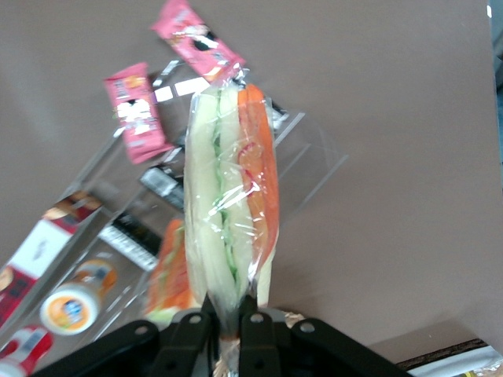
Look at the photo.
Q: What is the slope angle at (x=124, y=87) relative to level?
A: ~3°
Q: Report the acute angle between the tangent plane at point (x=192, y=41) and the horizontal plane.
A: ~2°
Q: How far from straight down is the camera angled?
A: ~13°
